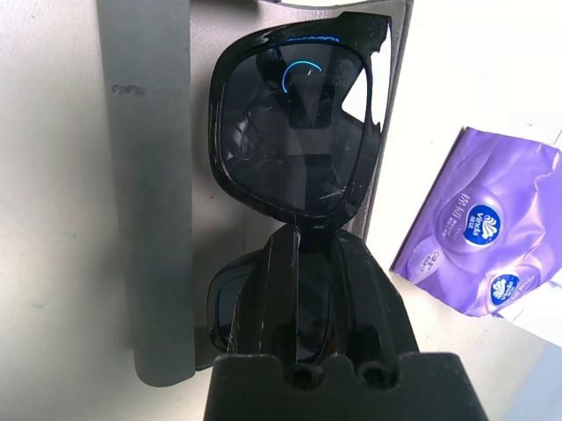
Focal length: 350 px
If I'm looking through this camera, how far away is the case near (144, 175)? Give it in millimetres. 111 mm
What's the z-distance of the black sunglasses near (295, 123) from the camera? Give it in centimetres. 11.0 cm
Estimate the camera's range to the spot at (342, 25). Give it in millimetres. 100 mm
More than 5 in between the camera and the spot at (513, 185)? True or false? True
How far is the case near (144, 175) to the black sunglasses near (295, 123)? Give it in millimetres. 51 mm
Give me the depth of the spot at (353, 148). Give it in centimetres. 11.3 cm
